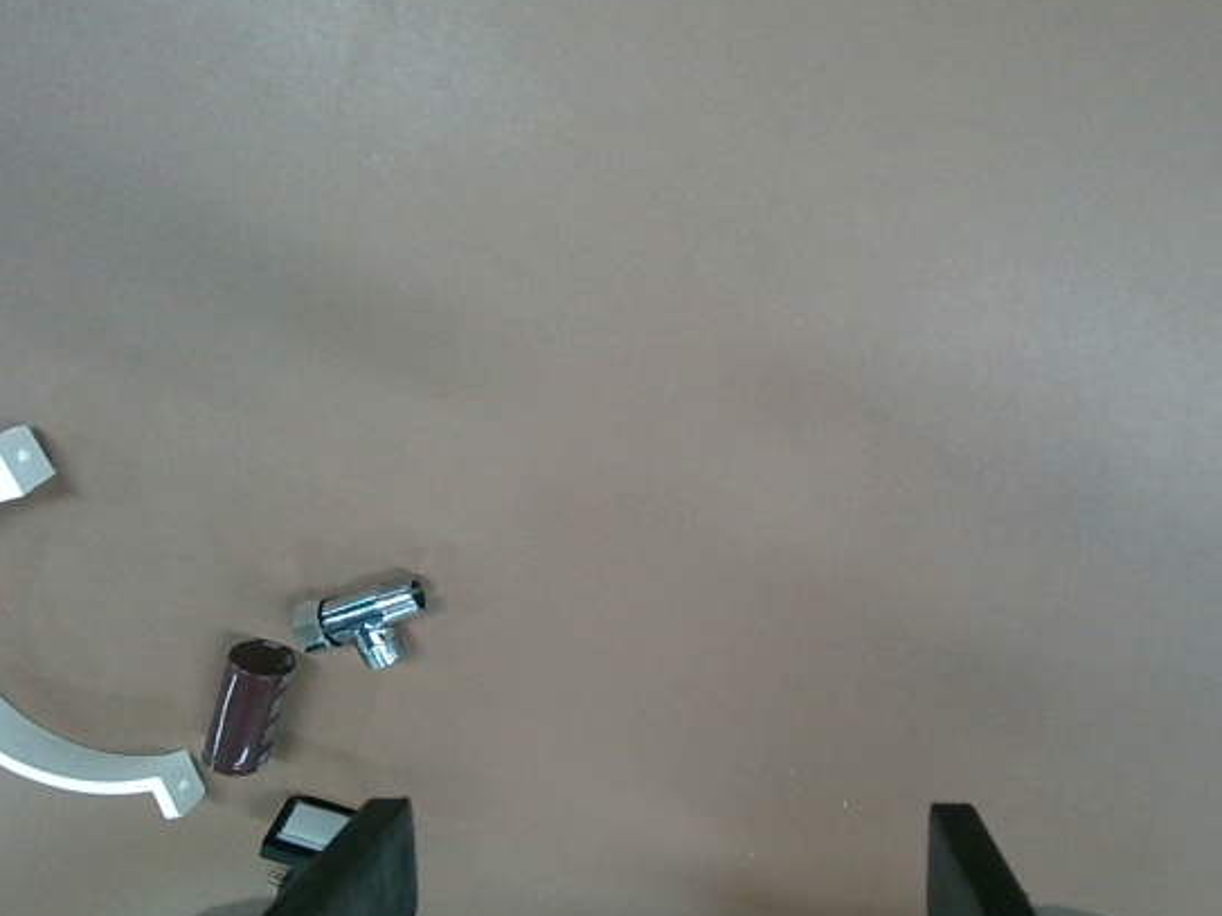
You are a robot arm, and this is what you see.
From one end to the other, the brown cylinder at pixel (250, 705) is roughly 7 cm.
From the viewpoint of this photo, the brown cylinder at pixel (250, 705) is 41 cm away.
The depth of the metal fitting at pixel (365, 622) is 41 cm.
